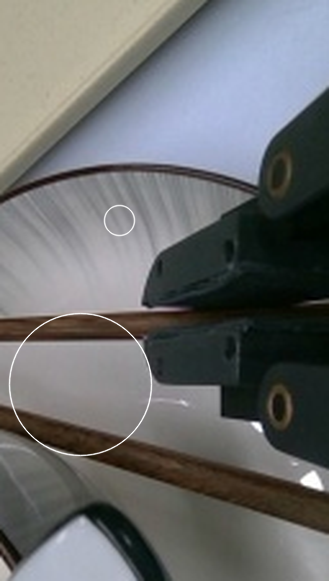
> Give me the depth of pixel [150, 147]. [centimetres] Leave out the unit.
15.6
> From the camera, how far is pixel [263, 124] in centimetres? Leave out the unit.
14.3
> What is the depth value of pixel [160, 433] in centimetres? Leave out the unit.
14.0
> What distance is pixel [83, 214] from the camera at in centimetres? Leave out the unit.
13.7
